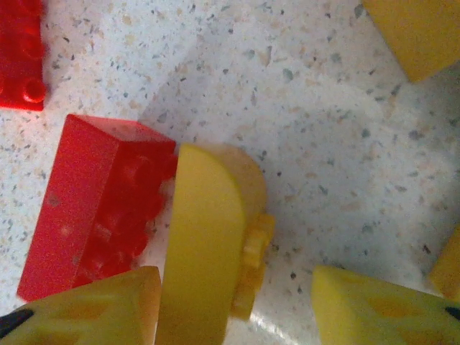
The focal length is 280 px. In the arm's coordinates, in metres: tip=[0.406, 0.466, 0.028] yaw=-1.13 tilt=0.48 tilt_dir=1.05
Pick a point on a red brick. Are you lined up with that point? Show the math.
Red brick: at (93, 208)
Where the gripper would land: (235, 279)
Offset right in the picture ≈ -0.034 m
Offset up in the picture ≈ 0.026 m
Picture right, in the arm's axes = (cos(yaw), sin(yaw)) = (cos(-1.13), sin(-1.13)) = (0.427, -0.904)
Picture up, in the arm's axes = (-sin(yaw), cos(yaw)) = (0.904, 0.427)
Move = offset right * picture right + offset up * picture up = -0.034 * (0.427, -0.904) + 0.026 * (0.904, 0.427) = (0.009, 0.042) m
Target = tip + move = (0.406, 0.466) + (0.009, 0.042) = (0.415, 0.508) m
Length of the move = sqrt(0.009^2 + 0.042^2) = 0.043 m
Lined up (within 0.02 m)? 0.043 >= 0.02, so no
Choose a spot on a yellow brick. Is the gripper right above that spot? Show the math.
Yellow brick: at (208, 244)
Where the gripper would land: (235, 279)
Offset right in the picture ≈ 0.000 m
Offset up in the picture ≈ 0.020 m
Picture right, in the arm's axes = (cos(yaw), sin(yaw)) = (cos(-1.13), sin(-1.13)) = (0.427, -0.904)
Picture up, in the arm's axes = (-sin(yaw), cos(yaw)) = (0.904, 0.427)
Move = offset right * picture right + offset up * picture up = 0.000 * (0.427, -0.904) + 0.020 * (0.904, 0.427) = (0.018, 0.009) m
Target = tip + move = (0.406, 0.466) + (0.018, 0.009) = (0.424, 0.475) m
Length of the move = sqrt(0.018^2 + 0.009^2) = 0.02012 m
Lined up (within 0.02 m)? 0.02012 >= 0.02, so no
